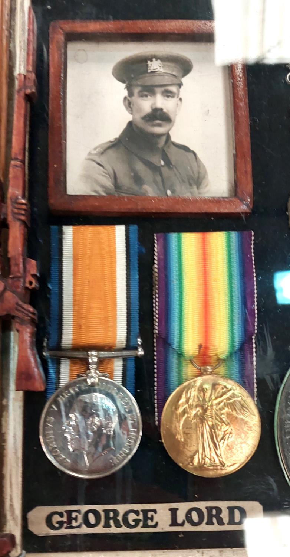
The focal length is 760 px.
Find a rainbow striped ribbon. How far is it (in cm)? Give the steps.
Pixel: (204, 308)
Edge pixels: (157, 422), (209, 233)
Span in pixels = sqrt((209 - 157)**2 + (422 - 233)**2) = 196 px
Actual span ~ 7.2 cm
Depth = focal length * actual span / span in pixels = 760 * 7.2 / 196 = 27.9 cm
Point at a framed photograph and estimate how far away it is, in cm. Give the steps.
Pixel: (146, 122)
Edge pixels: (50, 50), (251, 200)
Span in pixels = sqrt((251 - 50)**2 + (200 - 50)**2) = 251 px
Actual span ~ 9.6 cm
Depth = focal length * actual span / span in pixels = 760 * 9.6 / 251 = 29.1 cm
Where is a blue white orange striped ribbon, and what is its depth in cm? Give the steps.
Pixel: (94, 299)
Edge pixels: (82, 371), (97, 227)
Span in pixels = sqrt((97 - 82)**2 + (371 - 227)**2) = 145 px
Actual span ~ 5.2 cm
Depth = focal length * actual span / span in pixels = 760 * 5.2 / 145 = 27.3 cm
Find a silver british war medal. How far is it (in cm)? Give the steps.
Pixel: (91, 419)
Edge pixels: (83, 477), (101, 350)
Span in pixels = sqrt((101 - 83)**2 + (477 - 350)**2) = 128 px
Actual span ~ 4.5 cm
Depth = focal length * actual span / span in pixels = 760 * 4.5 / 128 = 26.7 cm
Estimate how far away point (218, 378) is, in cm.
27.2
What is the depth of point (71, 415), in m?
0.267
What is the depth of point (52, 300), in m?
0.275
